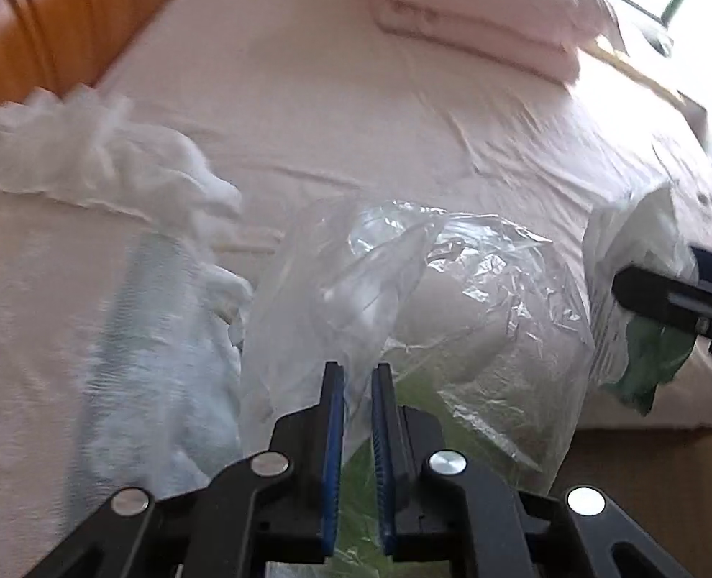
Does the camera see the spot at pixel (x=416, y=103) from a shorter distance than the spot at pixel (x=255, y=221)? No
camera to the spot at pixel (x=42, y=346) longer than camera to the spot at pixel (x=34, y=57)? No
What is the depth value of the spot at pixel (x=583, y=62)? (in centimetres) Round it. 129
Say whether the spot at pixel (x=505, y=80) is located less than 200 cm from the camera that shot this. Yes
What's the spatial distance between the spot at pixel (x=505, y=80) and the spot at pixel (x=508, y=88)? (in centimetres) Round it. 4
